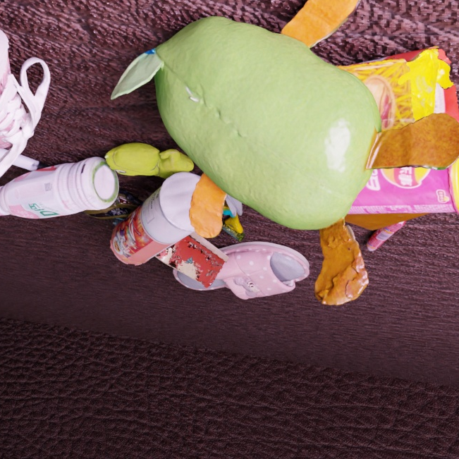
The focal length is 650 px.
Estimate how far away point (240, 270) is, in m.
1.097
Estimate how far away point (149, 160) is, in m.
0.756
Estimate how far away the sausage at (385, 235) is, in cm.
87.5
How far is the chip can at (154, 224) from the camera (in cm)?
83.5
